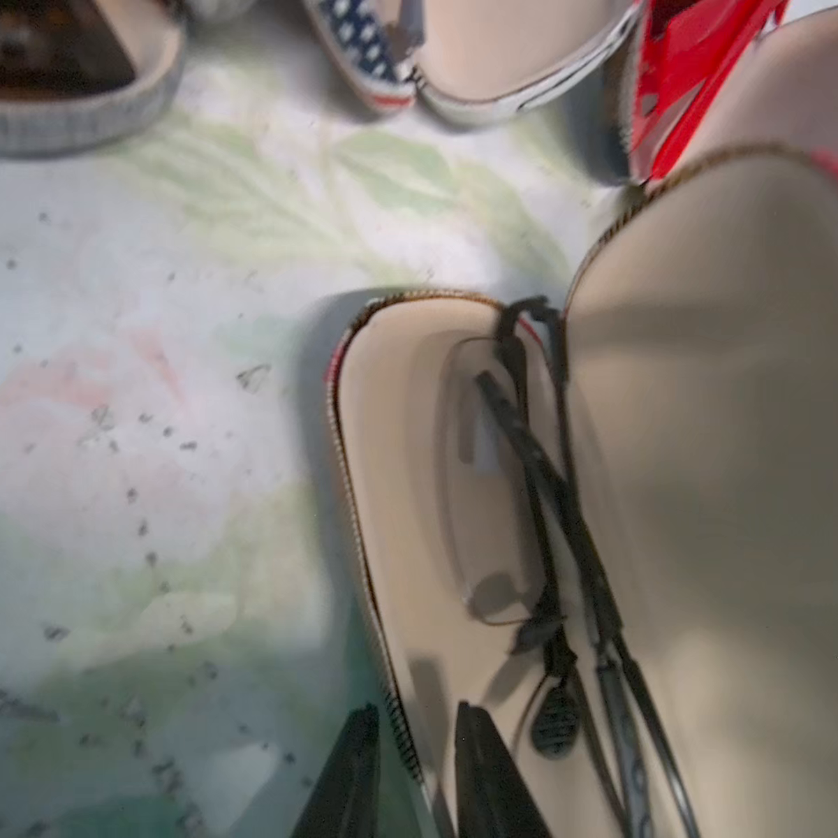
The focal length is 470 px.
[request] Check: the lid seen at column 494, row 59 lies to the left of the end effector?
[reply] no
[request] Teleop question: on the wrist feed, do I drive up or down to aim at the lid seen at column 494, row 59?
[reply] up
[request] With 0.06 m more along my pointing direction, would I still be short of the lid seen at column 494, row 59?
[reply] yes
